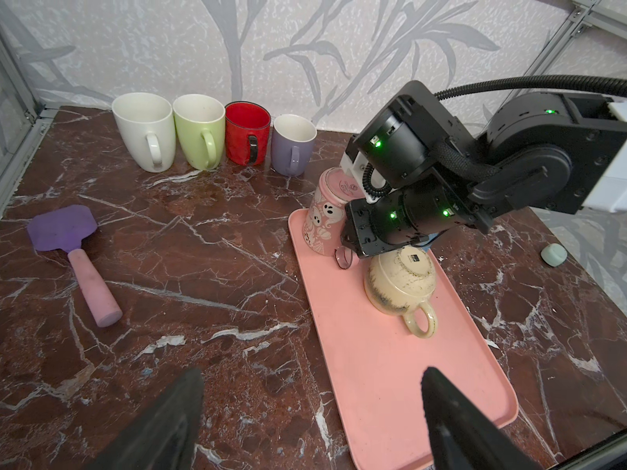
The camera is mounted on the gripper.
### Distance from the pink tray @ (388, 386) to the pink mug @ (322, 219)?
About 9.3 in apart.

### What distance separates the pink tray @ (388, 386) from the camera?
14.0 in, roughly.

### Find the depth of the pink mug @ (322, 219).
It's about 15.9 in away.

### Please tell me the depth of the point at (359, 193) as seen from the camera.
Depth: 15.1 in.

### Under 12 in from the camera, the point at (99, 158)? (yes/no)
no

